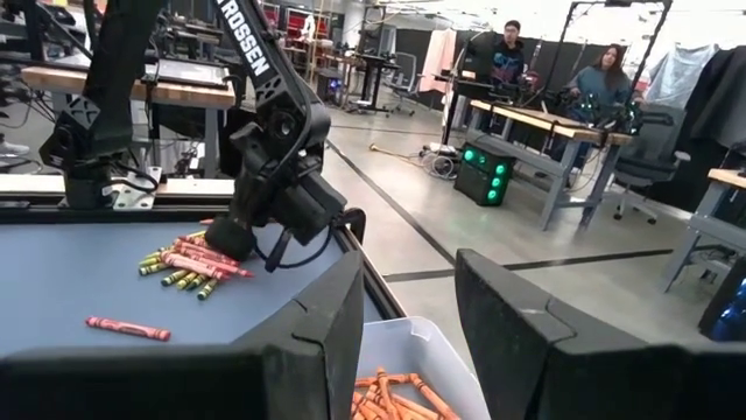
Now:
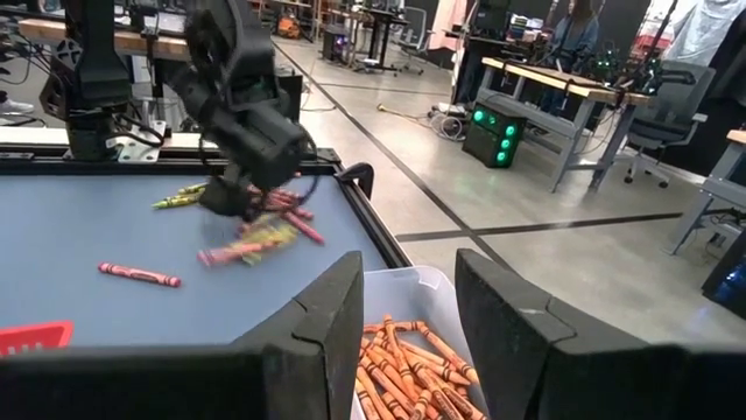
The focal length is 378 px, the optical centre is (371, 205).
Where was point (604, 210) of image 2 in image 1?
[595, 247]
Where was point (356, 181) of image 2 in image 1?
[348, 226]
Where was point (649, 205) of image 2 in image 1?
[640, 242]
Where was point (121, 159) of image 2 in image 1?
[116, 206]
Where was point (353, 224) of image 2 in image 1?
hidden
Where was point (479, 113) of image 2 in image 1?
[469, 153]
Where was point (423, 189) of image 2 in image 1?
[416, 227]
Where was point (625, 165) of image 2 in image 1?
[613, 202]
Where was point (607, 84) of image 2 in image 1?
[591, 125]
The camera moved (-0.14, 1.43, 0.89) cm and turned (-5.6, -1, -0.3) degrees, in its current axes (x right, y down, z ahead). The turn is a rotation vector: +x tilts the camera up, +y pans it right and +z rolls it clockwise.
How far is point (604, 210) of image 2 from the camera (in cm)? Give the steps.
In image 1: (595, 247)
Lens distortion: small
Without the rotation = (595, 247) rotated by (5.6, 1, 0.3) degrees = (602, 211)
Parallax in x = 602 − 604 = -2 px, too small to triangulate
Depth ≈ 289.9 cm
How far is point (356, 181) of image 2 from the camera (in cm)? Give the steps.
In image 1: (348, 226)
Lens distortion: small
Without the rotation = (348, 226) rotated by (5.6, 1, 0.3) degrees = (355, 189)
Parallax in y = 189 − 181 = 8 px, too small to triangulate
Depth ≈ 64.5 cm
